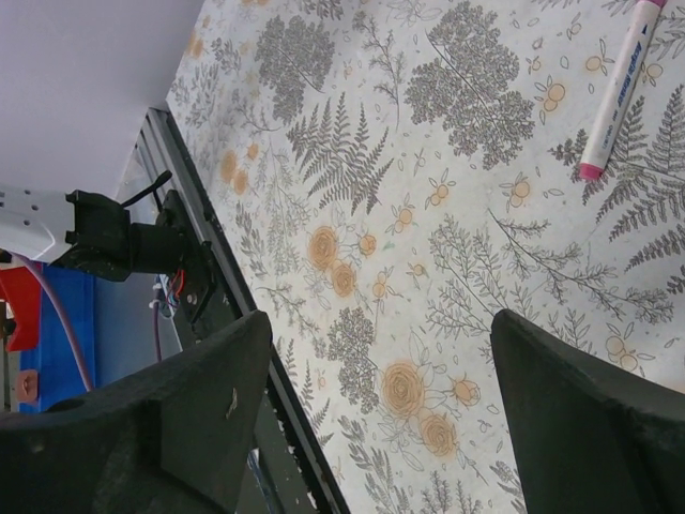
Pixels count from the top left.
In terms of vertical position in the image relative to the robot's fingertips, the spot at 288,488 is further down.
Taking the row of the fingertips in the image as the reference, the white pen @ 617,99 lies above it.
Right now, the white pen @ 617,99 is 0.187 m from the gripper tips.
